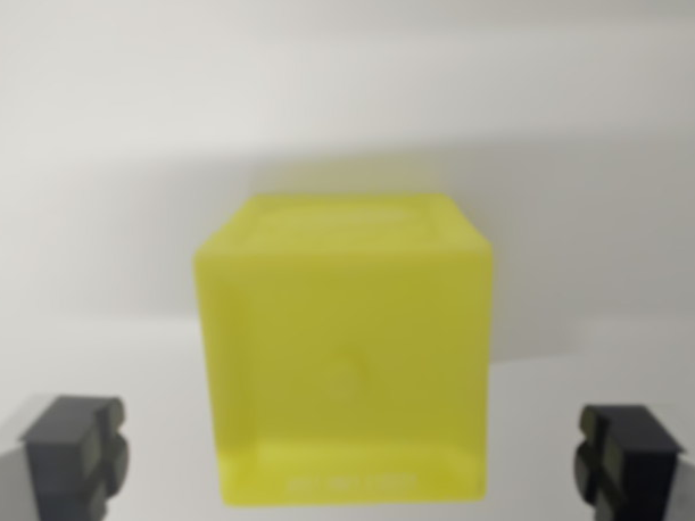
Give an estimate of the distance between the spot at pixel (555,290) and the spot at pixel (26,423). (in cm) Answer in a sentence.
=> distance from the spot at pixel (555,290) to the spot at pixel (26,423) is roughly 12.8 centimeters
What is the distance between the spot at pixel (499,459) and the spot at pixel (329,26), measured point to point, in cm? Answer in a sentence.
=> Going straight from the spot at pixel (499,459) to the spot at pixel (329,26) covers 13.1 centimeters.
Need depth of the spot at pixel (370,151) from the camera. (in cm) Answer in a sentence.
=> The estimated depth of the spot at pixel (370,151) from the camera is 15.0 centimeters.
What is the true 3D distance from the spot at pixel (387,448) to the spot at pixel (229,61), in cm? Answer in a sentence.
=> The distance separating the spot at pixel (387,448) and the spot at pixel (229,61) is roughly 10.0 centimeters.
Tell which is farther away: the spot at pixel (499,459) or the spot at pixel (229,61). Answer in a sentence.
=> Between the spot at pixel (499,459) and the spot at pixel (229,61), the one lying at greater depth is the spot at pixel (499,459).
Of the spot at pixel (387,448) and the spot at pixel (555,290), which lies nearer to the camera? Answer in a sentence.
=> Comparing how far the spot at pixel (387,448) and the spot at pixel (555,290) are from the camera, the nearer is the spot at pixel (387,448).
